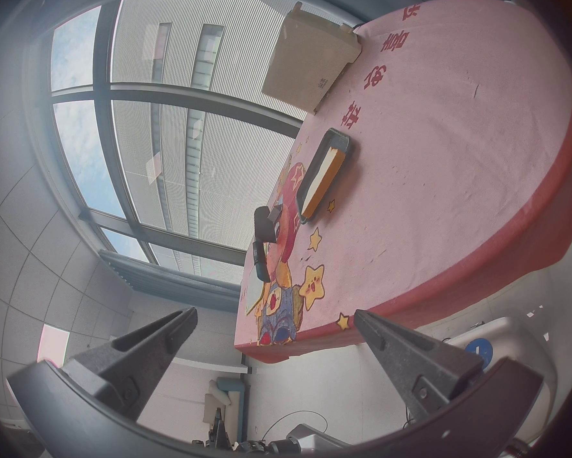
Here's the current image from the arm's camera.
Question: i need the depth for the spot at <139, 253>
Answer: About 175.8 cm

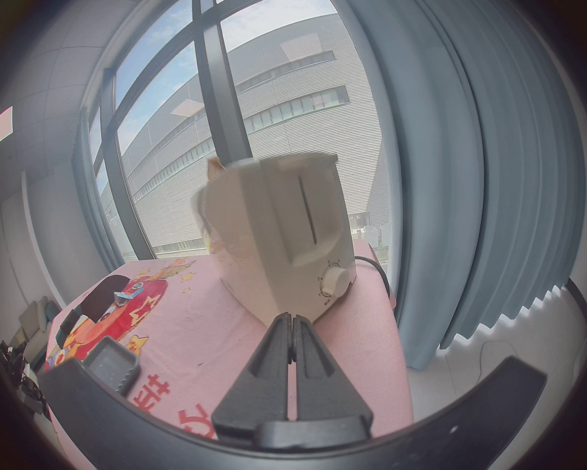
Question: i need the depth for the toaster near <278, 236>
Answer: About 11.1 cm

